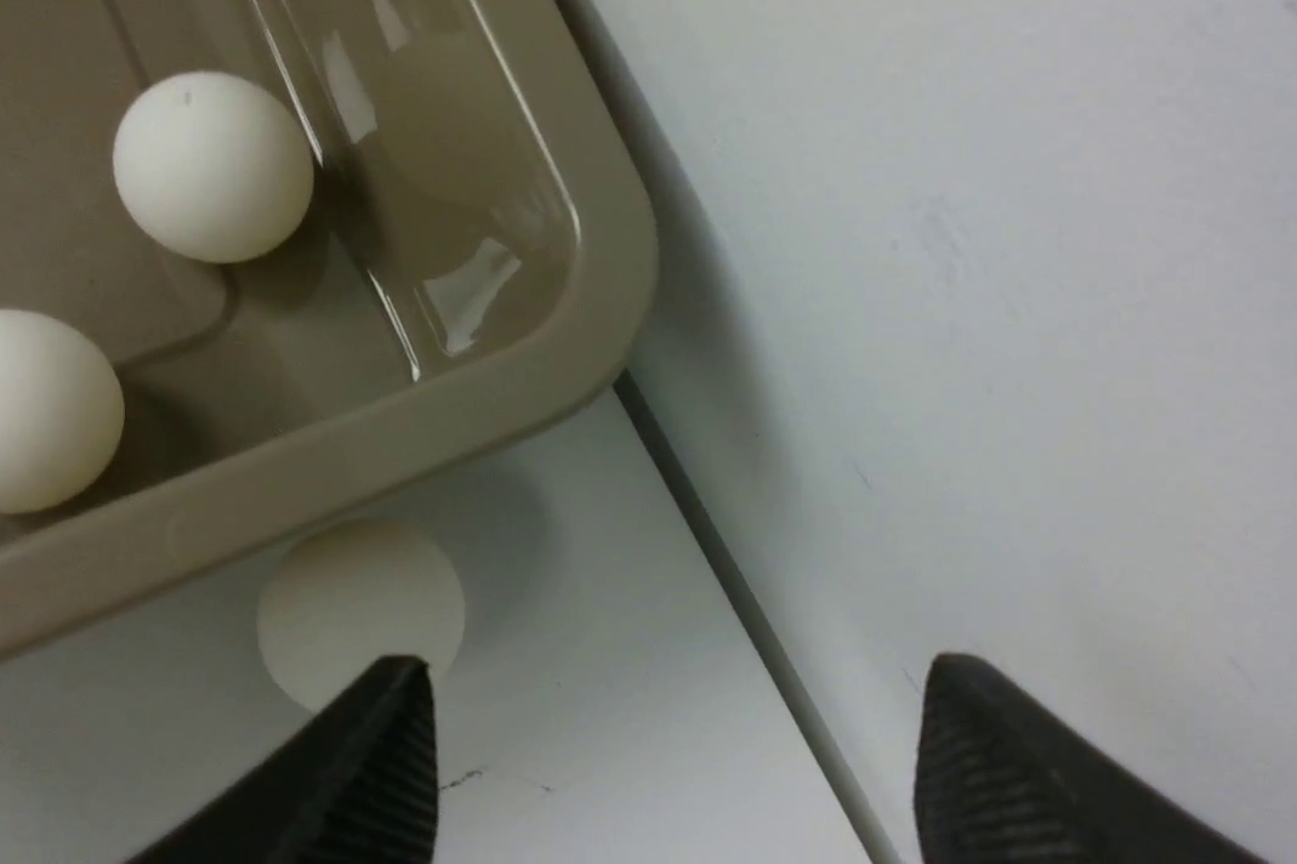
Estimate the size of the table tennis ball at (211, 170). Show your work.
Real span ≈ 3.8 cm
Edge pixels: (172, 249), (254, 85)
Span in the image = √((254 − 172)² + (249 − 85)²) = 183 px
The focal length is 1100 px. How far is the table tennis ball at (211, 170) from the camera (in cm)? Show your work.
Depth = focal length × real span ÷ span in the image = 1100 × 3.8 ÷ 183 = 22.8 cm
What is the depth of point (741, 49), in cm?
15.3
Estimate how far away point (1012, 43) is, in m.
0.110
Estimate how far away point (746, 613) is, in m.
0.265
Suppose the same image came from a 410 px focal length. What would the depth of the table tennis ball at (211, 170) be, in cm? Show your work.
Depth = focal length × real span ÷ span in the image = 410 × 3.8 ÷ 183 = 8.5 cm
